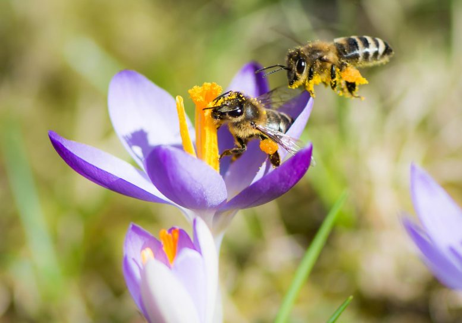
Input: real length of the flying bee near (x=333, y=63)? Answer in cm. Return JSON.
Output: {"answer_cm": 1.8}
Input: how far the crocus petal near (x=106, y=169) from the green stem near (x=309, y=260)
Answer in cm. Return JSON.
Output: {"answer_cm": 2.6}
